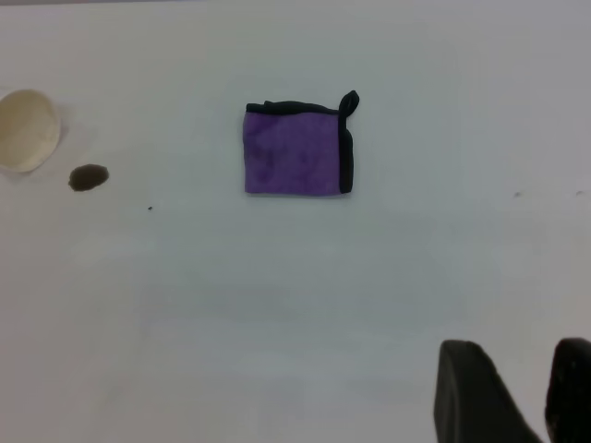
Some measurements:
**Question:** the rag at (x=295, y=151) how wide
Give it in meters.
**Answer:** About 0.118 m across.

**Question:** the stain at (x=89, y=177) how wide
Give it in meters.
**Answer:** About 0.042 m across.

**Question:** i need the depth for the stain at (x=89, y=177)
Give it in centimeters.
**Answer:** Roughly 60.4 cm from the viewpoint.

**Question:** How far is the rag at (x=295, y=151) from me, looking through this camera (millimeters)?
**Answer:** Around 603 mm.

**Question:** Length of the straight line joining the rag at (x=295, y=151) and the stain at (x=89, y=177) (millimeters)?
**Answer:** About 223 mm apart.

